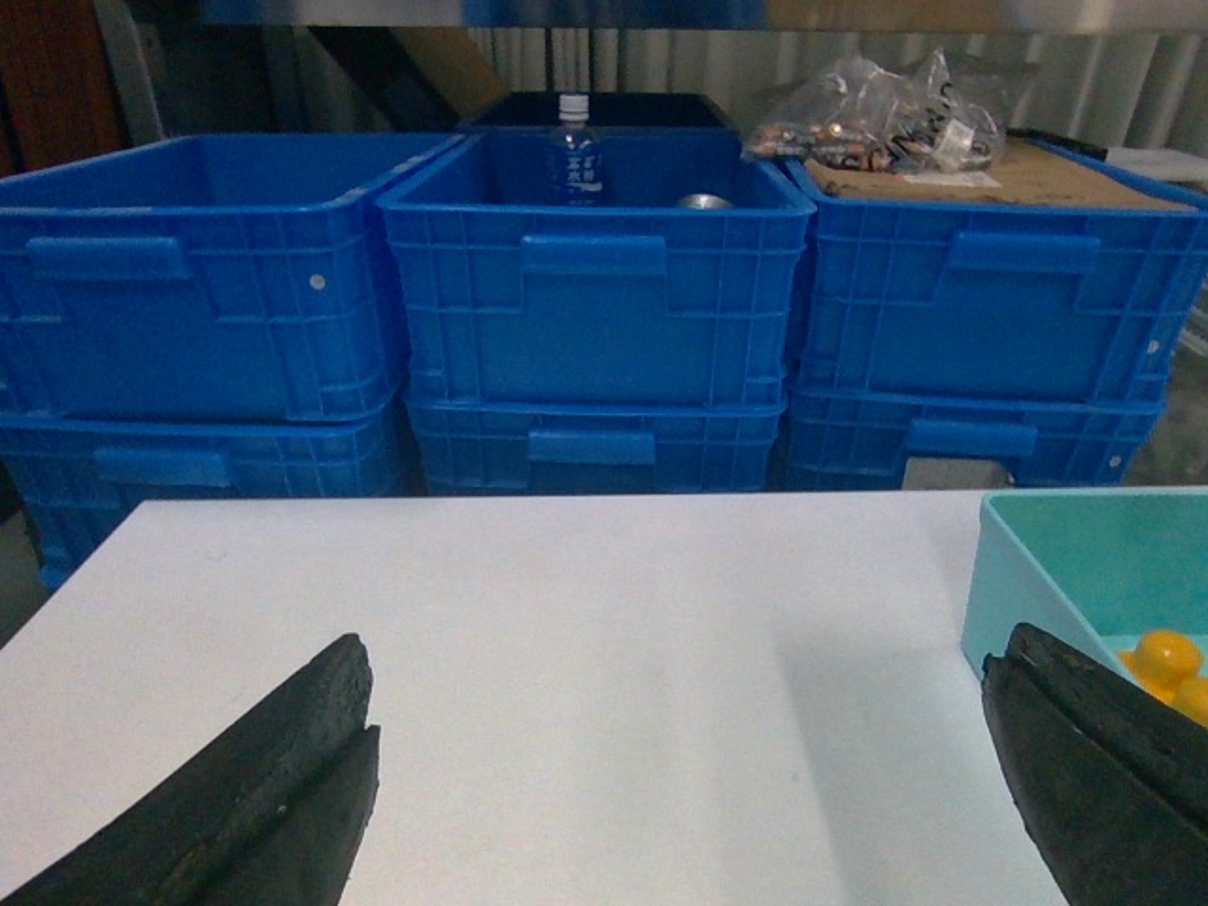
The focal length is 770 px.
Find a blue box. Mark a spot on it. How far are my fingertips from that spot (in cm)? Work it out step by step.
Where the fingertips would meet: pixel (688, 644), depth: about 10.0 cm
Blue box: pixel (635, 301), depth: about 57.0 cm
Ahead = object depth - fingertip depth = 57.0 - 10.0 = 47.0 cm
Right of the fingertips: about 0.1 cm
Down from the fingertips: about -15.1 cm
Straight-line distance = sqrt(ahead^2 + right^2 + down^2) = sqrt(47.0^2 + 0.1^2 + (-15.1)^2) = 49.4 cm
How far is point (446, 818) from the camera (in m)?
0.354
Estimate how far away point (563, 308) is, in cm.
57.3
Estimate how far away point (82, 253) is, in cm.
50.4
